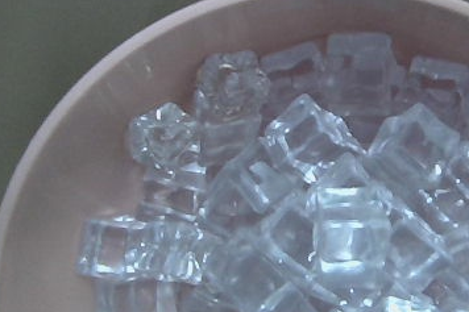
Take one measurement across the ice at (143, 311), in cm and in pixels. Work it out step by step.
True size: about 2.8 cm
Endpoints: (95, 311), (175, 311)
Apparent size = 175 - 95 = 80 px
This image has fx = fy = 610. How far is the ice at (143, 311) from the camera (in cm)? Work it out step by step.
Depth = focal length * true size / apparent size = 610 * 2.8 / 80 = 21.4 cm
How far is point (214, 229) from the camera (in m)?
0.219
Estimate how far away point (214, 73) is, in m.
0.211
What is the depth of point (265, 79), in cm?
21.6
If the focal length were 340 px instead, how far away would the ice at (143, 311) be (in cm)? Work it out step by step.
Depth = focal length * true size / apparent size = 340 * 2.8 / 80 = 11.9 cm
